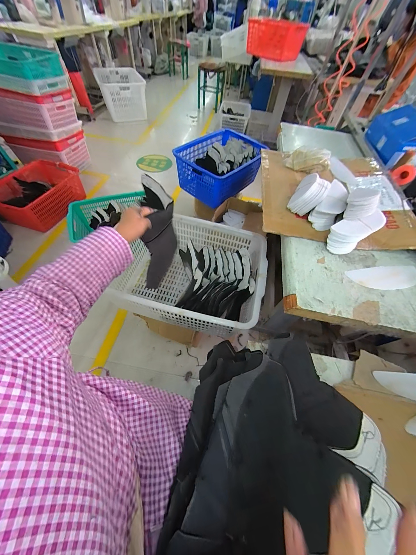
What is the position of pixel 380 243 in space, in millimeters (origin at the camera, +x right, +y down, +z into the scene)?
(518, -101, 576)

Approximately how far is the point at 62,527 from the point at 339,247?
67.8 cm

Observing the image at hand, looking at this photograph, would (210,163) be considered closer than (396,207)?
No

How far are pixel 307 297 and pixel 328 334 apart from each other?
871 mm

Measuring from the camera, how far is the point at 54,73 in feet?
4.456

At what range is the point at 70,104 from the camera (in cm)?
156.9

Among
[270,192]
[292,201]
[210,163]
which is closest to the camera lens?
[292,201]

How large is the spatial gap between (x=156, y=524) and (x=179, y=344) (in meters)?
0.807

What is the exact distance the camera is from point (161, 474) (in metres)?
0.301

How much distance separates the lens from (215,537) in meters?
0.202

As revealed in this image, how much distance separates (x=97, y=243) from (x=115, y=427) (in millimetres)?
315

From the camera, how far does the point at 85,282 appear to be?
0.370 m

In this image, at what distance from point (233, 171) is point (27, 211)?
55.50 inches

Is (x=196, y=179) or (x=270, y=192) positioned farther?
(x=196, y=179)

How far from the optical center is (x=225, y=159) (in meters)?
1.276

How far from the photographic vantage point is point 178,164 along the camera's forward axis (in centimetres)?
119.8

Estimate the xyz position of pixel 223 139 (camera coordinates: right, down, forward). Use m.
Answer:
(0.113, -0.983, 1.361)

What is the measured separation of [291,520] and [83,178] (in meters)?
2.403

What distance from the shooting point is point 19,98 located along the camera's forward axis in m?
1.368

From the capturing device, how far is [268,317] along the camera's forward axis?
3.312ft

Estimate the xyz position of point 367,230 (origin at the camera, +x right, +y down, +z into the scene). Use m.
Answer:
(0.451, -0.133, 0.540)

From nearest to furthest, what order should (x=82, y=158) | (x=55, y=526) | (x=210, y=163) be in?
(x=55, y=526), (x=210, y=163), (x=82, y=158)

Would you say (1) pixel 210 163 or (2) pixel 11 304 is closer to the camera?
(2) pixel 11 304
